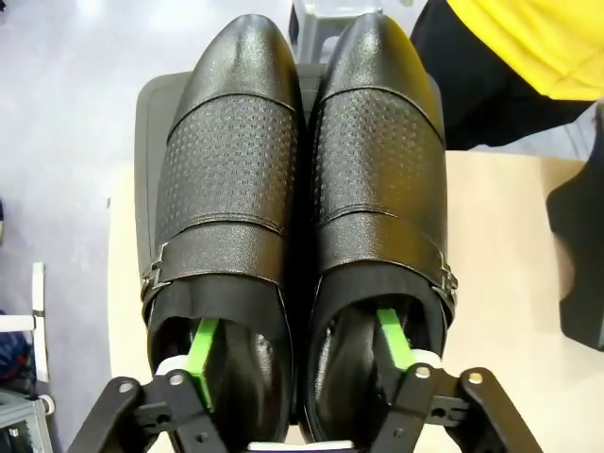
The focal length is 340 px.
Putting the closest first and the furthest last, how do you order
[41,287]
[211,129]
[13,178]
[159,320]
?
1. [159,320]
2. [211,129]
3. [41,287]
4. [13,178]

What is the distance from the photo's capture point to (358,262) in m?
0.119

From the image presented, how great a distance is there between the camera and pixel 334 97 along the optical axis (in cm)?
15.1

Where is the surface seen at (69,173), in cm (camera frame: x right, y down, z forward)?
(-103.7, -26.2, 127.4)

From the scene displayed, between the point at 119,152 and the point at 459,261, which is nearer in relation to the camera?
the point at 459,261

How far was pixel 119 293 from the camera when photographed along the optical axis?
0.987 ft

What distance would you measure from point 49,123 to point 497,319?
6.189 ft

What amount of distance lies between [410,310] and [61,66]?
207.1cm

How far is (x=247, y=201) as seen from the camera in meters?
0.128

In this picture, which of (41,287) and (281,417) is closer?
(281,417)

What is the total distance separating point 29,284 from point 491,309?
1.659 meters

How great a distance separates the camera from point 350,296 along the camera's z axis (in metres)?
0.114

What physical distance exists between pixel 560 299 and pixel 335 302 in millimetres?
345

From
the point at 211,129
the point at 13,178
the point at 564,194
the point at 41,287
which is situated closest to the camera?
the point at 211,129

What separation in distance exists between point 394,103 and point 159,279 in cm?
12.4

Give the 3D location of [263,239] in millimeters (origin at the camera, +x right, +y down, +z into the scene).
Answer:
(-14, 3, 124)

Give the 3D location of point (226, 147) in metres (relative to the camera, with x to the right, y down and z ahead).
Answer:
(-0.030, -0.034, 0.136)

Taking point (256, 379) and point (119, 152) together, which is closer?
point (256, 379)

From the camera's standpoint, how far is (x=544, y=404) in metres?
0.282

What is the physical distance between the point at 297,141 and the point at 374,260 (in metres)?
0.067

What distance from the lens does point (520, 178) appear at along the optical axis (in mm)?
334

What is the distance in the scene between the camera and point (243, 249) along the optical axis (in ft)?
0.392

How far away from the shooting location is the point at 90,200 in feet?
4.115
